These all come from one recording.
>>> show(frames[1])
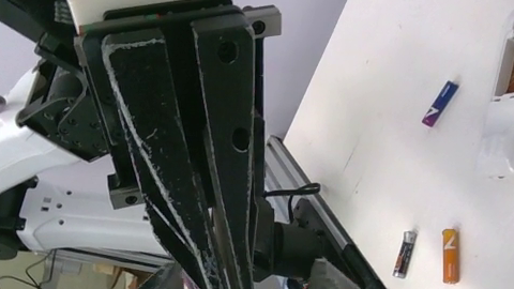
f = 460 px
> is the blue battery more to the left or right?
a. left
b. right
b
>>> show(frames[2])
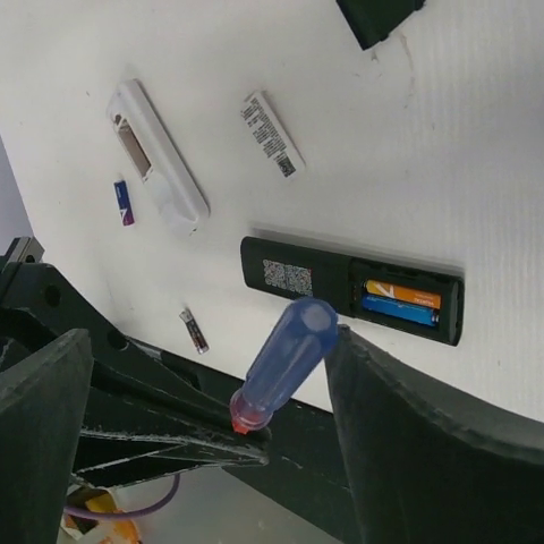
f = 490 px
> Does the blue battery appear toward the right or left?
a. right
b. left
a
